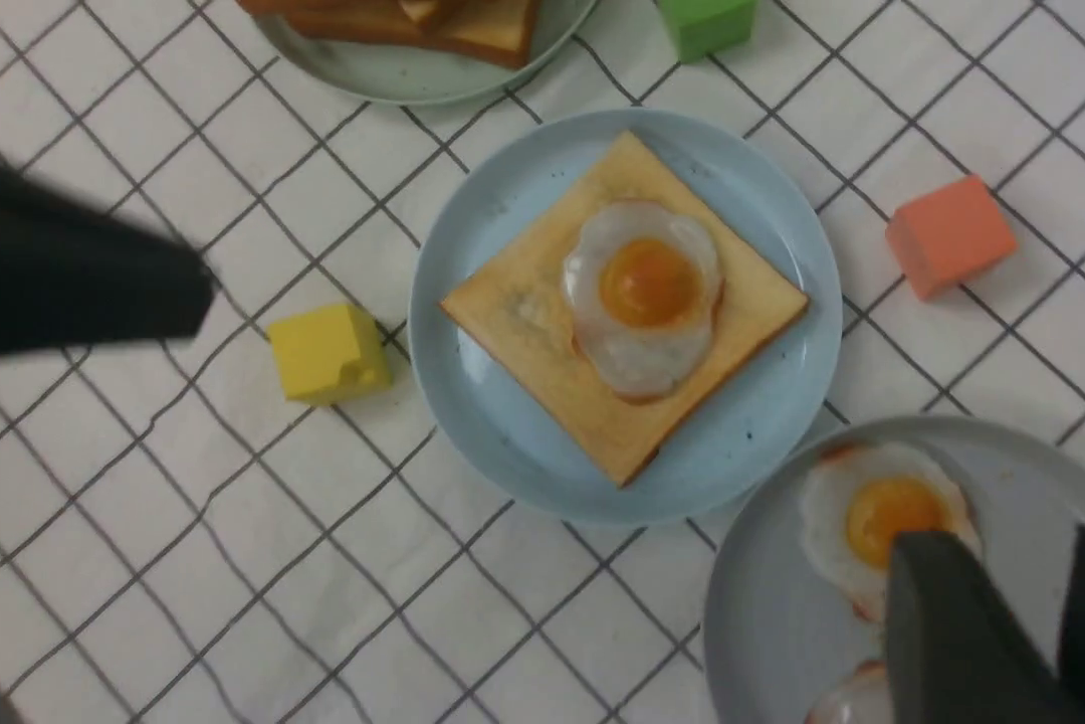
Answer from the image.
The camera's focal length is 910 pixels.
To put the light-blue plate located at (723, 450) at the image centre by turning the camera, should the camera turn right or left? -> Right.
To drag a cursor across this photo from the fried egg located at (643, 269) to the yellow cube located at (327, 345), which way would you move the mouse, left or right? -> Left.
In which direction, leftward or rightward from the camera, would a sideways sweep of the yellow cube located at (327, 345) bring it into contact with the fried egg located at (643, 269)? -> Rightward.
